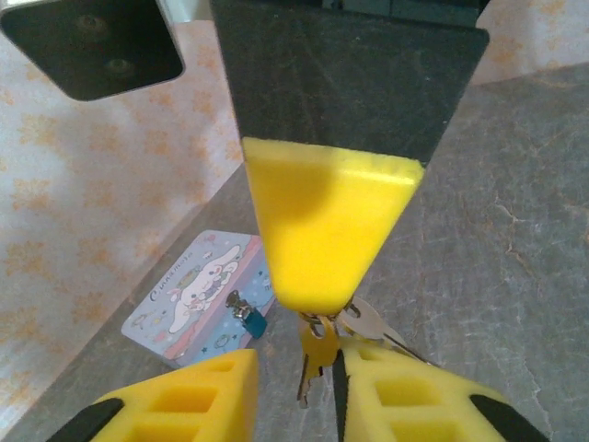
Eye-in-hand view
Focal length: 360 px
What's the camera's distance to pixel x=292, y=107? ~2.5 inches
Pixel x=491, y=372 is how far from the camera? ~11.6 inches
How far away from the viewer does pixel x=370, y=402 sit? ~2.4 inches
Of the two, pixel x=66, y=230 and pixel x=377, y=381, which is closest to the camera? pixel x=377, y=381
